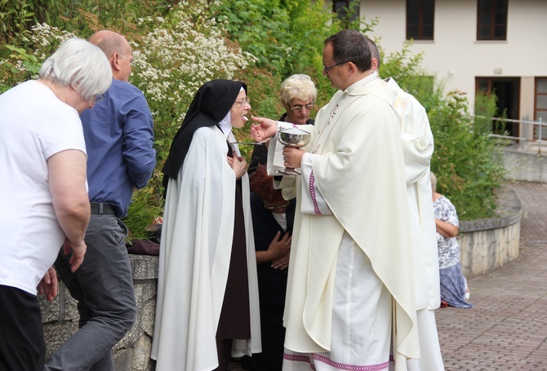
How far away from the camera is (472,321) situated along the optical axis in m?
8.25

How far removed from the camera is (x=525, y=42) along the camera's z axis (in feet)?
101

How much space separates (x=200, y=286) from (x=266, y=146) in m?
1.18

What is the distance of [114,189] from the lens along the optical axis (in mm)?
4516

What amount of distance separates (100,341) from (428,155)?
7.76 feet

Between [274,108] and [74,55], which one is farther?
[274,108]

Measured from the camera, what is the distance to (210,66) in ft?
23.1

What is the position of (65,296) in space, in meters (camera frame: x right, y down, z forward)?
(-1.20, 0.64, 4.87)

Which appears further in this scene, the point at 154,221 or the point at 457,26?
the point at 457,26

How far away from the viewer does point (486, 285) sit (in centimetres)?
1052

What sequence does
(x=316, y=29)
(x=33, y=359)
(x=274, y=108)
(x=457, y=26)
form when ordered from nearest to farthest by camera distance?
(x=33, y=359) < (x=274, y=108) < (x=316, y=29) < (x=457, y=26)

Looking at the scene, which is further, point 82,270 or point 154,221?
point 154,221

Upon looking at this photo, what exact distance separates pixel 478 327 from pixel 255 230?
2.96 m

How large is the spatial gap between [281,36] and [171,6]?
1916 mm

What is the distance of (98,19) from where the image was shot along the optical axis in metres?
7.81

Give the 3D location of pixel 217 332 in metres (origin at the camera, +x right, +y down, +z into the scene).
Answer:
(-0.35, 0.93, 5.34)

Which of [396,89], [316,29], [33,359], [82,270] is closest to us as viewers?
[33,359]

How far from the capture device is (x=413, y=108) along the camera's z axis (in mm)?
5535

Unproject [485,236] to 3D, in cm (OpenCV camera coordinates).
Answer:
(285, 69, 1138)

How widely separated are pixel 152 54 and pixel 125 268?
10.3 ft

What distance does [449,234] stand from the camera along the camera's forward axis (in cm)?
888

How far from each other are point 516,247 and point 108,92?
9691 millimetres

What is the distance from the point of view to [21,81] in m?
6.77
